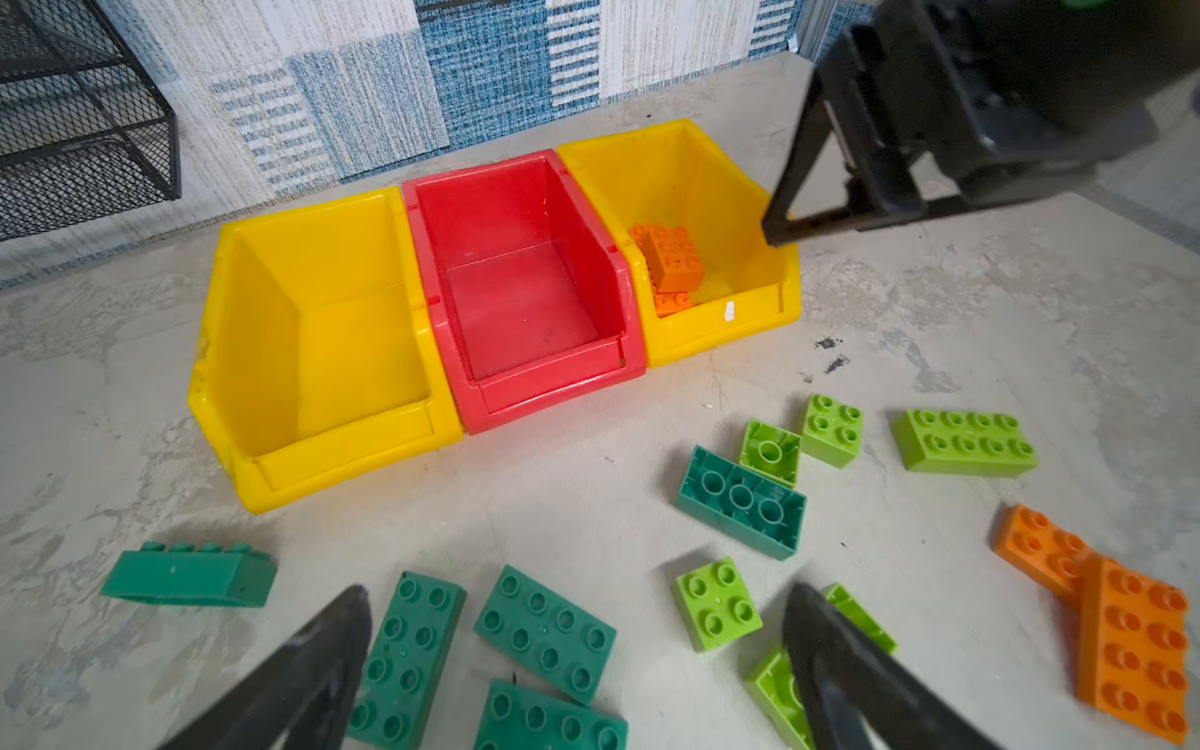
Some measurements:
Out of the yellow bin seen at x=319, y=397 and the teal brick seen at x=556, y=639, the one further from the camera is the yellow bin.
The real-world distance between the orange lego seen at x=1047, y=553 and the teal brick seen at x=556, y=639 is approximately ten inches.
